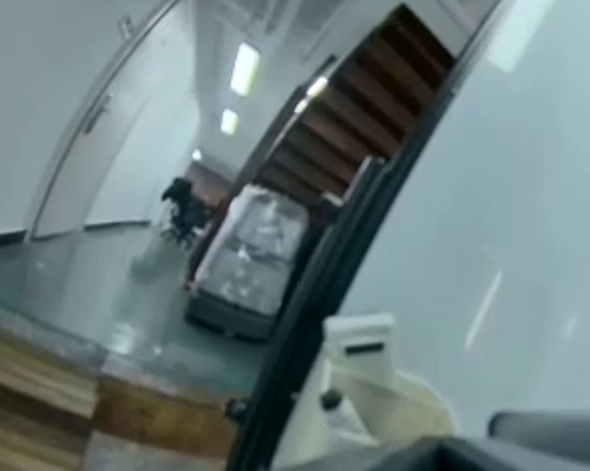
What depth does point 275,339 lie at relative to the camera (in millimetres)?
271

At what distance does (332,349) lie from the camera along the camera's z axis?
0.729ft

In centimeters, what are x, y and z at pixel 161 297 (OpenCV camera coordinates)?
(-107.7, 45.3, 254.2)

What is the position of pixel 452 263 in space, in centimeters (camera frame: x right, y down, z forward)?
(15.3, 2.5, 27.4)

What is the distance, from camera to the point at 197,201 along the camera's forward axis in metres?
5.797

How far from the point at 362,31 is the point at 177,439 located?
2767 millimetres

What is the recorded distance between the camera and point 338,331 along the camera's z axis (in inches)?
8.82

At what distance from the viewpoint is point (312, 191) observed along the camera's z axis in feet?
10.816

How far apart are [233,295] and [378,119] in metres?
1.843

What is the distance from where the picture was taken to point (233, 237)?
2.456 meters

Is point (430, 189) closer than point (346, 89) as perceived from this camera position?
Yes

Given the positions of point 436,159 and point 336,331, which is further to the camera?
point 436,159

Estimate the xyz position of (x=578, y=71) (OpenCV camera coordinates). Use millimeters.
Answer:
(370, -272, 292)

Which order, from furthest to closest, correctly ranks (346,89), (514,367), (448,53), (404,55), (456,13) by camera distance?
(346,89), (404,55), (448,53), (456,13), (514,367)

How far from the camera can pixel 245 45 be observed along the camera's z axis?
10.293 feet

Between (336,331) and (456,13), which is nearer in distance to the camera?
(336,331)

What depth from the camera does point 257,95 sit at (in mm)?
4141

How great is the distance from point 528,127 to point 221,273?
231.5 centimetres

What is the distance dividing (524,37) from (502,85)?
0.331ft

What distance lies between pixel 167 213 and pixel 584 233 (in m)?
6.078

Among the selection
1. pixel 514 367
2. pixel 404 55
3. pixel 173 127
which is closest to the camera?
pixel 514 367

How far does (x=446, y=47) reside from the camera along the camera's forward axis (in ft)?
5.648

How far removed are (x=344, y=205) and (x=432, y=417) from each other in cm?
20.6
